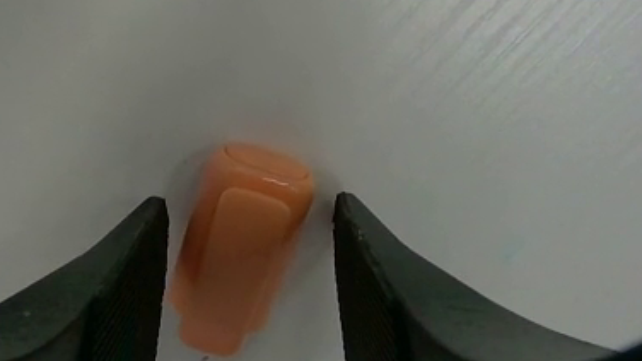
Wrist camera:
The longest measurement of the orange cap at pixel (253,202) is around 0.047m.
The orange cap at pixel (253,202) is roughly 0.022m across.
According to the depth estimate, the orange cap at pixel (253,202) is 0.136m from the camera.
